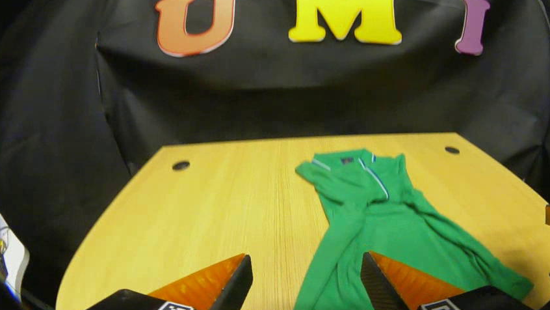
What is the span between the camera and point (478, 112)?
435 millimetres

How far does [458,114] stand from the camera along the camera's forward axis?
502 mm

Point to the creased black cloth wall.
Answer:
[303, 88]

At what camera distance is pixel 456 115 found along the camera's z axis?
0.508 meters

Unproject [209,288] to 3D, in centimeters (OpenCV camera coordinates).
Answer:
(-3.6, 7.4, 7.9)

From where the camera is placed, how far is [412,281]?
0.070 m

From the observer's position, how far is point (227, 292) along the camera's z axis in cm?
7.7

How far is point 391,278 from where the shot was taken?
7.9cm

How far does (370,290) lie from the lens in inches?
3.56

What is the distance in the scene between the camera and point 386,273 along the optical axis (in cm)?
8.5

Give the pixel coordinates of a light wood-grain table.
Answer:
[225, 206]
